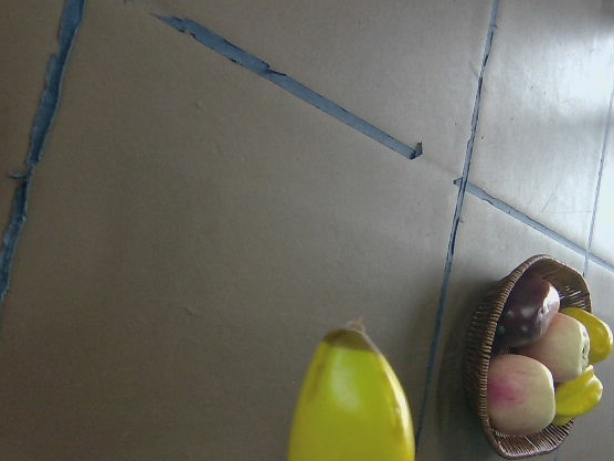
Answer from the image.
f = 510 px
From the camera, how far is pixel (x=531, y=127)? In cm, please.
around 63 centimetres
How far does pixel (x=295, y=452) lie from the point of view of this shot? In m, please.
around 0.14 metres
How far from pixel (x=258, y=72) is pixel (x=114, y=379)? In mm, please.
around 210 millimetres
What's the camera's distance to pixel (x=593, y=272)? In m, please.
around 0.82 metres
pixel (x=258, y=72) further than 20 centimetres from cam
yes
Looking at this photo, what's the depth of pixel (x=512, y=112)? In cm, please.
around 59 centimetres
